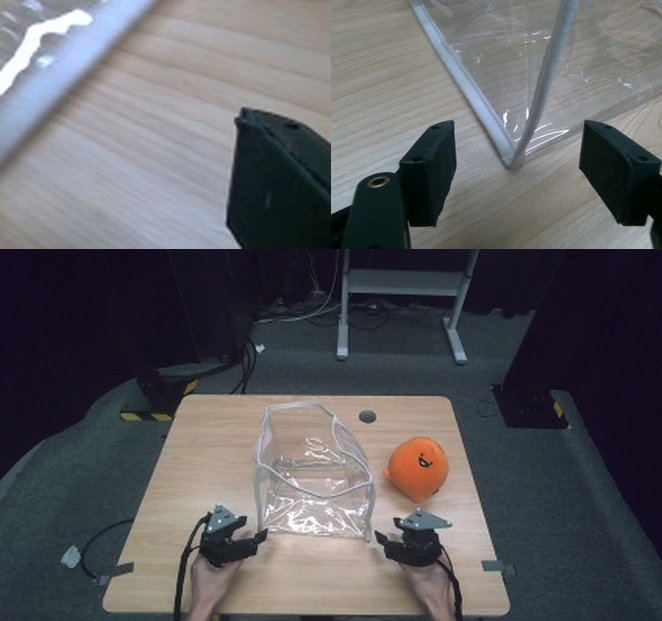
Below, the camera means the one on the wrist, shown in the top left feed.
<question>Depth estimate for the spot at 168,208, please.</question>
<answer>About 5.3 in.</answer>
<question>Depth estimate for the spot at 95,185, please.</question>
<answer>About 5.3 in.</answer>
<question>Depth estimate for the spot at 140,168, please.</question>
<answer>About 5.5 in.</answer>
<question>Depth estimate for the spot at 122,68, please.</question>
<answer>About 6.2 in.</answer>
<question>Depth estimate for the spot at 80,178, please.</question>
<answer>About 5.4 in.</answer>
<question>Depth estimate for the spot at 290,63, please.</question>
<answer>About 6.5 in.</answer>
